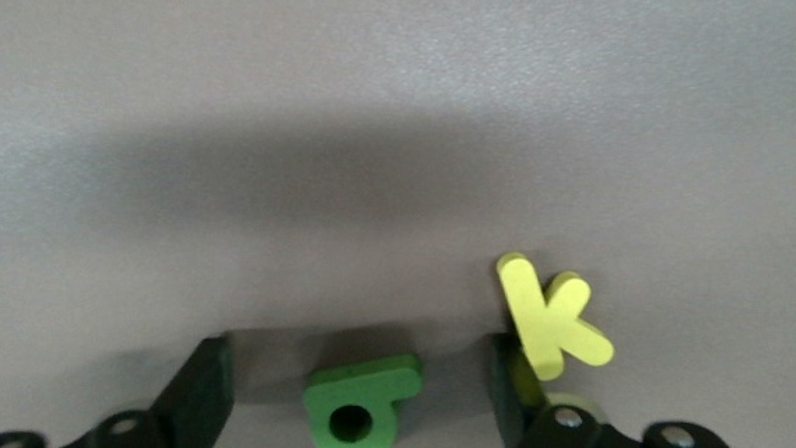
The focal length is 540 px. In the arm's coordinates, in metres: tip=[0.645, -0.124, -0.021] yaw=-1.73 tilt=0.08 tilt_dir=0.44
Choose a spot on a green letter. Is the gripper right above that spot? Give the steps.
Green letter: at (358, 409)
Where the gripper would land: (360, 353)
Error right in the picture ~ 0.001 m
Error up in the picture ~ -0.010 m
Picture right, in the arm's axes = (cos(yaw), sin(yaw)) = (cos(-1.73), sin(-1.73)) = (-0.159, -0.987)
Picture up, in the arm's axes = (-sin(yaw), cos(yaw)) = (0.987, -0.159)
Move = error right * picture right + error up * picture up = 0.001 * (-0.159, -0.987) + (-0.010) * (0.987, -0.159) = (-0.010, 0.001) m
Target = tip + move = (0.645, -0.124) + (-0.010, 0.001) = (0.635, -0.123) m
Distance to move = sqrt((-0.010)**2 + 0.001**2) = 0.010 m
Lined up (within 0.02 m)? 0.010 < 0.02, so yes
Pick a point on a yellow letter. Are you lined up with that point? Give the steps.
Yellow letter: at (554, 319)
Where the gripper would land: (360, 353)
Error right in the picture ~ 0.053 m
Error up in the picture ~ 0.018 m
Picture right, in the arm's axes = (cos(yaw), sin(yaw)) = (cos(-1.73), sin(-1.73)) = (-0.159, -0.987)
Picture up, in the arm's axes = (-sin(yaw), cos(yaw)) = (0.987, -0.159)
Move = error right * picture right + error up * picture up = 0.053 * (-0.159, -0.987) + 0.018 * (0.987, -0.159) = (0.009, -0.055) m
Target = tip + move = (0.645, -0.124) + (0.009, -0.055) = (0.654, -0.179) m
Distance to move = sqrt(0.009**2 + (-0.055)**2) = 0.056 m
Lined up (within 0.02 m)? 0.056 >= 0.02, so no
